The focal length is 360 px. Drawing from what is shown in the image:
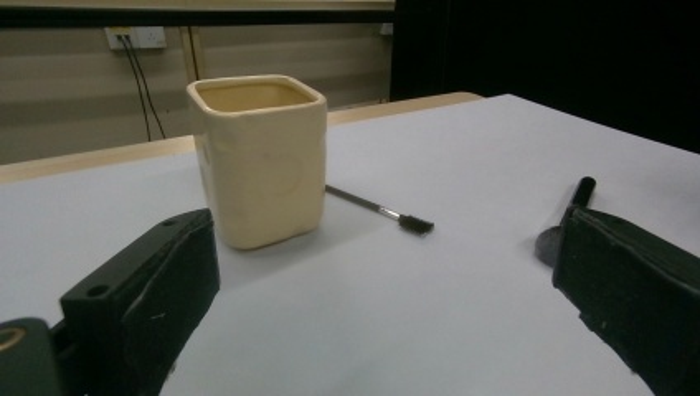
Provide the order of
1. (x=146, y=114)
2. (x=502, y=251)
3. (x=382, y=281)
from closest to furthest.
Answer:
(x=382, y=281) → (x=502, y=251) → (x=146, y=114)

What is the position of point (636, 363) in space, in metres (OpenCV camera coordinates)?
(0.054, 0.031, 0.067)

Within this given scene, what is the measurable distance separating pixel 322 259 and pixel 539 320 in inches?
5.94

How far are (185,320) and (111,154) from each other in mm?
449

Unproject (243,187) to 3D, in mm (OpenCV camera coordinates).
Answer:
(-70, -7, 234)

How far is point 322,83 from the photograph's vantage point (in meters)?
1.705

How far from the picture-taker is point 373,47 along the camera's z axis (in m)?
1.769

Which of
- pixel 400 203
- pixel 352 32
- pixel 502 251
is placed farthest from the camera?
pixel 352 32

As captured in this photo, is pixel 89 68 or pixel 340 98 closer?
pixel 89 68

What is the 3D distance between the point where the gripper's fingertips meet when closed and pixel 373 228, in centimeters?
19.0

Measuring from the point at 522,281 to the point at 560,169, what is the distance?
0.226m

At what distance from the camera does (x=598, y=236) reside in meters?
0.075

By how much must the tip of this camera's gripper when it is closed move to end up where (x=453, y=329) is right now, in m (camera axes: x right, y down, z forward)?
(0.054, 0.074, 0.108)

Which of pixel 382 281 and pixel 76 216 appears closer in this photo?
pixel 382 281

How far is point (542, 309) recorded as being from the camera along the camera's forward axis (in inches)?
9.40

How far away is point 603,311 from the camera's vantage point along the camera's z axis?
2.93 inches

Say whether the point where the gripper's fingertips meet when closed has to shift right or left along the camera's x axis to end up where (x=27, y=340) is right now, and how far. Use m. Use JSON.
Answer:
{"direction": "left", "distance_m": 0.057}

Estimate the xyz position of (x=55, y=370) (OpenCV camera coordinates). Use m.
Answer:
(-0.039, 0.023, 0.047)

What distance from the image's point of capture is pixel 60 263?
24.8 centimetres

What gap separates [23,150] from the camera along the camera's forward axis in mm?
1142

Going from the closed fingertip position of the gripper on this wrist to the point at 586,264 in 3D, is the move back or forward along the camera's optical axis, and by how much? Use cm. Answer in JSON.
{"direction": "back", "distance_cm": 3.5}

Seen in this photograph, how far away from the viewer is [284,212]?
0.262 meters

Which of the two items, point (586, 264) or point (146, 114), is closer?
point (586, 264)

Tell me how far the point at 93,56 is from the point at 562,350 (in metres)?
1.430

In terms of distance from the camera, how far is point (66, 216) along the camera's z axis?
291 millimetres
